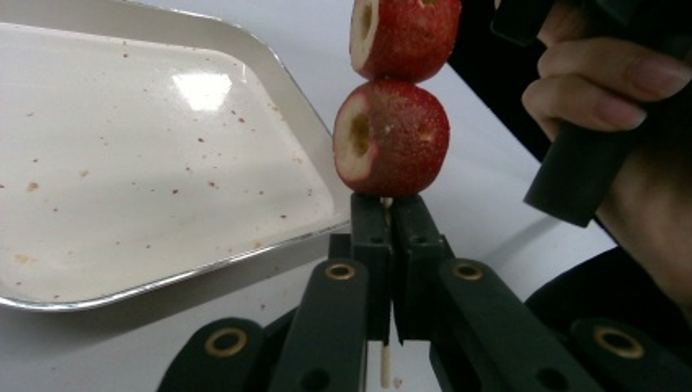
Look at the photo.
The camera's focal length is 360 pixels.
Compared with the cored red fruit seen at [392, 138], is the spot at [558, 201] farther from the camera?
Yes

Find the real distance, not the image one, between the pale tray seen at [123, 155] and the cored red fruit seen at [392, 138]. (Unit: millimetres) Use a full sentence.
The Euclidean distance from the pale tray seen at [123, 155] to the cored red fruit seen at [392, 138] measures 118 millimeters.

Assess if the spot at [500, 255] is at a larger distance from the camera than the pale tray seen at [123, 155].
Yes

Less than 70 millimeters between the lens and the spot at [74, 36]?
No

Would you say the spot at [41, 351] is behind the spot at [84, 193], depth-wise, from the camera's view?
No

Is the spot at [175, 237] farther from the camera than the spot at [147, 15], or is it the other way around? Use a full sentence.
As for the spot at [175, 237] and the spot at [147, 15], the farther away is the spot at [147, 15].

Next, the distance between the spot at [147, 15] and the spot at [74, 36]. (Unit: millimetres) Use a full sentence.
The spot at [147, 15] and the spot at [74, 36] are 36 millimeters apart.

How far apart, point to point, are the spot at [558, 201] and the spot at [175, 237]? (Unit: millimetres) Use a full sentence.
distance from the spot at [558, 201] to the spot at [175, 237] is roughly 141 millimeters

